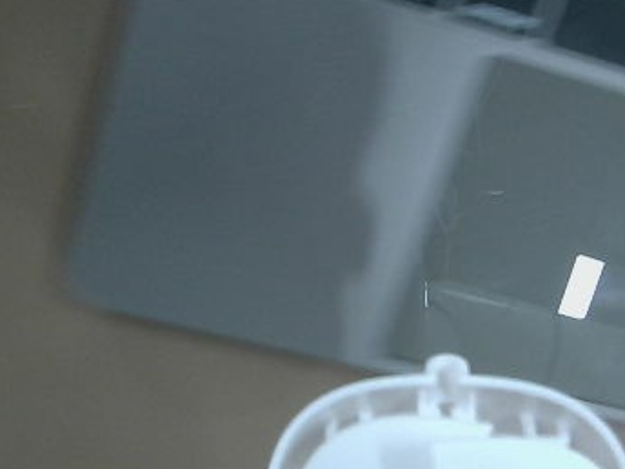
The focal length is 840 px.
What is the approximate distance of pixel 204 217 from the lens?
216 mm

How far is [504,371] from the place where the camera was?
239 mm

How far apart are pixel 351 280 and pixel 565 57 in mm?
80

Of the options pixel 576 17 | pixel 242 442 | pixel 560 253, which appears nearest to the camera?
pixel 576 17

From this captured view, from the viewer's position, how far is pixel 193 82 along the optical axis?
0.668 ft

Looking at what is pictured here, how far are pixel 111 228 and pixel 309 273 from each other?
0.170 ft

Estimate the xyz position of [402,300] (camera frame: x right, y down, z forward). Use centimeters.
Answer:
(2.4, 1.8, 22.9)

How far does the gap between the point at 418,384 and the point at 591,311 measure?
0.347 ft

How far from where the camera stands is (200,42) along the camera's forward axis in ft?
0.66

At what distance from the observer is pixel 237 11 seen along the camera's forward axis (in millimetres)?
197

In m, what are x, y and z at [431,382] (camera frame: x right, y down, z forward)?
(0.021, 0.025, 0.145)

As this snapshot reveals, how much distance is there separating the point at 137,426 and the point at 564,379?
0.398 feet

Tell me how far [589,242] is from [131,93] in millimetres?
125

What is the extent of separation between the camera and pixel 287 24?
0.20m

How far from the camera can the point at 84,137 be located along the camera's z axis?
21.3 centimetres

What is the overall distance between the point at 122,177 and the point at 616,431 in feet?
0.52

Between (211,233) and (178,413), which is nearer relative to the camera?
(211,233)

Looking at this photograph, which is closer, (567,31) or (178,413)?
(567,31)

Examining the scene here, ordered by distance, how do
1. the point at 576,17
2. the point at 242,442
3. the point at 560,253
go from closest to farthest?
the point at 576,17
the point at 560,253
the point at 242,442

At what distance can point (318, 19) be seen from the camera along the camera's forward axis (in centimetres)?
19.8

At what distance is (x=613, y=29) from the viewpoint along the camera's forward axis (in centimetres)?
20.3

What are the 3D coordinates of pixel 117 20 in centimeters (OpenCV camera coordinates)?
(-4.6, -5.1, 20.3)

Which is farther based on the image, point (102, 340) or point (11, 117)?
point (102, 340)
